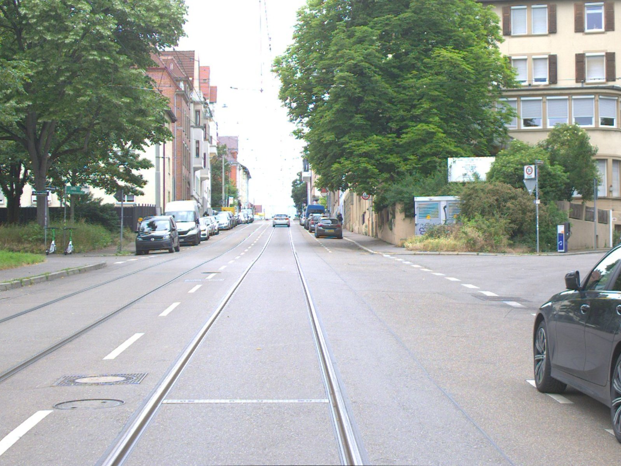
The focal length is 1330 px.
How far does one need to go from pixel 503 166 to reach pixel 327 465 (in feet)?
196

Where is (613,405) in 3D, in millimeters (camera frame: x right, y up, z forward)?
(2203, -1244, 9682)

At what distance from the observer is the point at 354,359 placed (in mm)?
13738

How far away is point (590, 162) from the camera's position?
68.3m

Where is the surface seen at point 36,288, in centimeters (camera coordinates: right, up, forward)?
(-559, -113, 2709)

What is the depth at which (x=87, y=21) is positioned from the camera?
5381 centimetres

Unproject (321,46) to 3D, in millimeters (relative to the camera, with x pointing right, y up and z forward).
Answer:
(595, 10370, 74177)

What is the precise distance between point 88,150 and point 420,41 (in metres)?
19.5

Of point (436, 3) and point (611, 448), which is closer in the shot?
point (611, 448)

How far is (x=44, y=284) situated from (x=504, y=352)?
15415 mm

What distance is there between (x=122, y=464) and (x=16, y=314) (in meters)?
12.7

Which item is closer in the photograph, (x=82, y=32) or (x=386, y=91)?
(x=82, y=32)

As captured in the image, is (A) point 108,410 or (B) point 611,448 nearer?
(B) point 611,448

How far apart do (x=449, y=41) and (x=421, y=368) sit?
2468 inches

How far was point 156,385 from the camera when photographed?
38.4 feet

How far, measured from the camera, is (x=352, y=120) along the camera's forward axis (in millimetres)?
71157

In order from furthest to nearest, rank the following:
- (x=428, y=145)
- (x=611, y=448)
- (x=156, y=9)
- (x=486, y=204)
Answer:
(x=428, y=145)
(x=486, y=204)
(x=156, y=9)
(x=611, y=448)

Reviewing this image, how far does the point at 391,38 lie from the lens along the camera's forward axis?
72.6m

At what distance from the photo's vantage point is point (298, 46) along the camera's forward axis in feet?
252

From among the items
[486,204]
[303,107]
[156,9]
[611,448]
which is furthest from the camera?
[303,107]

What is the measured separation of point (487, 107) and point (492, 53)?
2.89 m

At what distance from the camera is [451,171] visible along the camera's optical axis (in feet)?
221

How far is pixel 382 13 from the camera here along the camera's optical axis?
245ft
